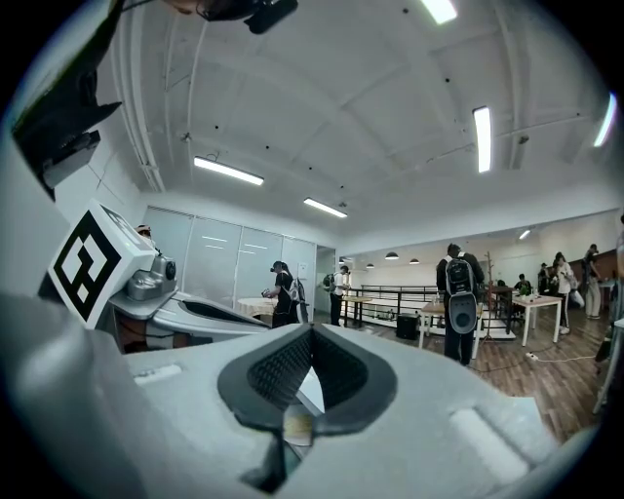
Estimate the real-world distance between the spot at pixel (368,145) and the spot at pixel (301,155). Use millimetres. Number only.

1323

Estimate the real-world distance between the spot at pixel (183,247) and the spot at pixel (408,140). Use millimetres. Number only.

4771

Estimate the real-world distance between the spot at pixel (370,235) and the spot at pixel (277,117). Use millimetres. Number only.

3696

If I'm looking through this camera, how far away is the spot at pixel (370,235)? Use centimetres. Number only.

421.1

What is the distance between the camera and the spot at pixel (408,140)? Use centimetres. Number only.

203.9

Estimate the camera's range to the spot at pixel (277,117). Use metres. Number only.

1.871

